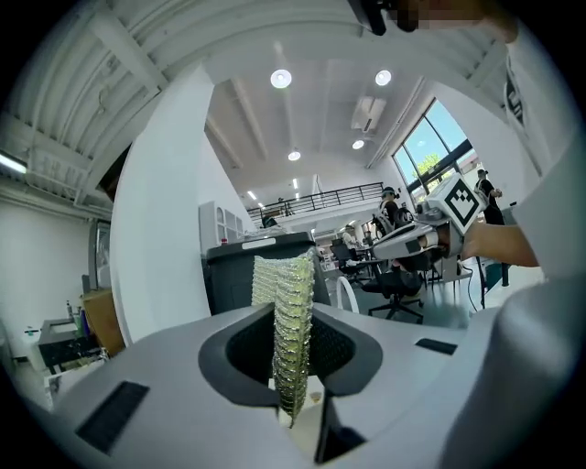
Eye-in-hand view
The estimated depth of the point at (271,210) from the camera is 647 cm.
In camera coordinates, the point at (229,125) has a depth of 426 cm.
The point at (396,181) sits 511 cm from the camera.
The z-distance from the camera to the point at (412,169) is 427 cm.
The depth of the point at (390,288) is 108 cm.
Of the point at (215,170) and the point at (294,109), the one with the larger depth is the point at (294,109).
